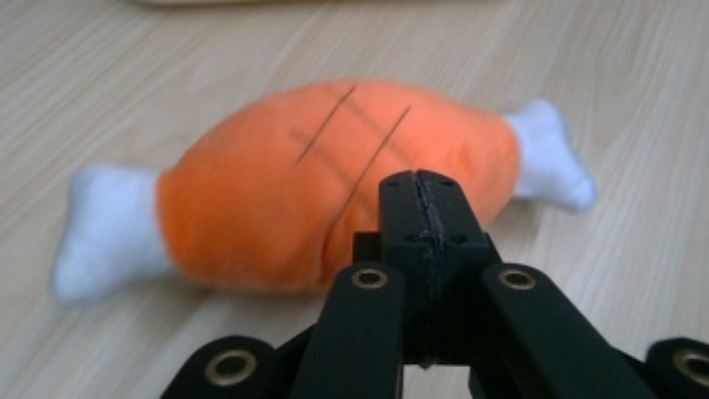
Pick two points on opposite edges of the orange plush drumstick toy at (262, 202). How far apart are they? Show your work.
Physical span ~ 17.7 cm
Endpoints: (54, 266), (556, 113)
Span in pixels = sqrt((556 - 54)**2 + (266 - 113)**2) = 525 px
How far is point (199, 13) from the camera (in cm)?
22.5
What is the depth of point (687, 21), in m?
0.261
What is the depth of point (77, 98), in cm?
19.6
